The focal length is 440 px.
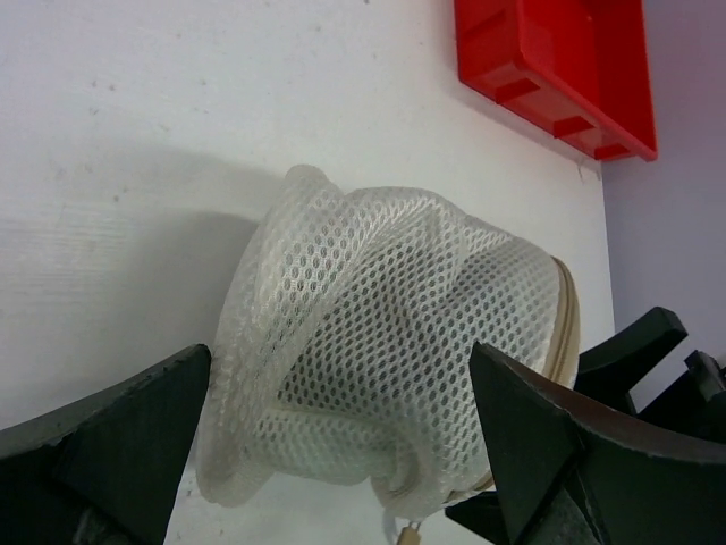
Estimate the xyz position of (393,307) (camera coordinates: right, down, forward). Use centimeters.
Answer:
(0.9, 1.2, 17.1)

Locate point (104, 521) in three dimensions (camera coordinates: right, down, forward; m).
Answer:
(-0.052, 0.048, 0.085)

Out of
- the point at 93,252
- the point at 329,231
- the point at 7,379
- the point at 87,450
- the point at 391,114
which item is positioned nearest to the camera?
the point at 87,450

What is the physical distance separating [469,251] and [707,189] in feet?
2.239

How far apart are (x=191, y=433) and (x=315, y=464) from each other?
59 mm

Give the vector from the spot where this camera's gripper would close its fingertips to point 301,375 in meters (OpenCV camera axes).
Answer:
(-0.018, 0.013, 0.019)

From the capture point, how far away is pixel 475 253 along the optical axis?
0.192 m

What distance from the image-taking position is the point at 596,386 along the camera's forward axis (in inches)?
9.37

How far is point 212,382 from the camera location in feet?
0.488

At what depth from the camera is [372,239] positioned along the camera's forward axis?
0.563ft

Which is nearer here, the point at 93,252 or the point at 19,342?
the point at 19,342

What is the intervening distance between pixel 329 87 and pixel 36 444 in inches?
12.25

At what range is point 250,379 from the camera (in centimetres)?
15.1

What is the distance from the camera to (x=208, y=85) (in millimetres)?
264

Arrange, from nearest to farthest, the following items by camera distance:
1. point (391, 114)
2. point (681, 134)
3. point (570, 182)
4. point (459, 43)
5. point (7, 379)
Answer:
1. point (7, 379)
2. point (391, 114)
3. point (459, 43)
4. point (570, 182)
5. point (681, 134)

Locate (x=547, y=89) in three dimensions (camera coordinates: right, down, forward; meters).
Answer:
(0.179, -0.189, 0.443)

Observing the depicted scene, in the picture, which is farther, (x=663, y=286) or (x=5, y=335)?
(x=663, y=286)

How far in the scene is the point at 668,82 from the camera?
70.9 centimetres

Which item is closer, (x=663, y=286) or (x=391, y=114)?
(x=391, y=114)

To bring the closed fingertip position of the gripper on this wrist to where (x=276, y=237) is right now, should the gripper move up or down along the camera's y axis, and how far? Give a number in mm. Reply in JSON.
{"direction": "up", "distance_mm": 38}

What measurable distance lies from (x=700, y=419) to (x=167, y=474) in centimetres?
21.4

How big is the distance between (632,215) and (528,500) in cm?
77.3

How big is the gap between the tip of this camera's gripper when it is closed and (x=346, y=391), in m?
0.027

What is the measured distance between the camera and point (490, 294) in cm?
17.6

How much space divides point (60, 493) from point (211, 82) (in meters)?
0.251

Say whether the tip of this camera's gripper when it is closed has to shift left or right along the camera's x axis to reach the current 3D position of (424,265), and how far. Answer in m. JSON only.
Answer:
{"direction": "right", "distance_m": 0.030}

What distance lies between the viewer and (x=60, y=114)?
21.0 cm
